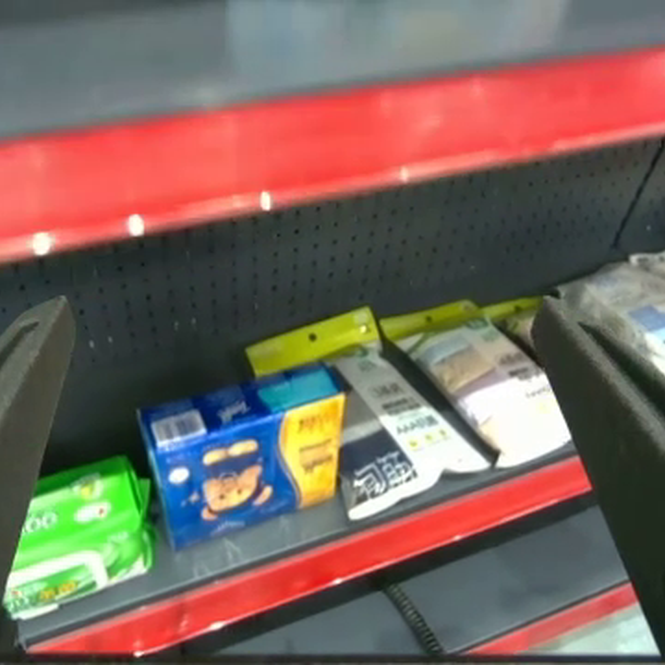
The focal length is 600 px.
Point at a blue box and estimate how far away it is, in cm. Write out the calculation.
Location: (244, 442)
Edge pixels: (156, 479), (340, 430)
Apparent size = √((340 - 156)² + (479 - 430)²) = 190 px
Actual size ≈ 15.8 cm
Distance from the camera = focal length · actual size / apparent size = 600 · 15.8 / 190 = 49.9 cm
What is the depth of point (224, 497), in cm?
51.3
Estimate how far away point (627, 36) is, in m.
0.290
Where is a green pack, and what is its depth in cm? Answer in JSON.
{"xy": [87, 536], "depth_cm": 45.3}
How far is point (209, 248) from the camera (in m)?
0.611
